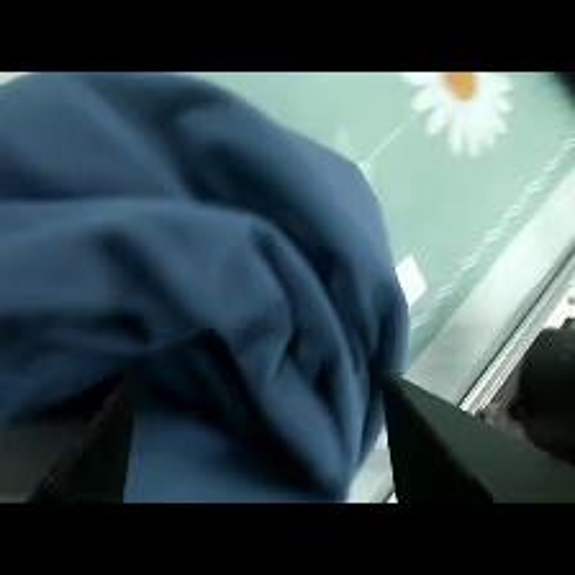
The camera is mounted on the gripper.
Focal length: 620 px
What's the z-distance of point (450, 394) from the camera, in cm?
Roughly 44.9 cm
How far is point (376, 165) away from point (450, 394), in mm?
Roughly 174 mm
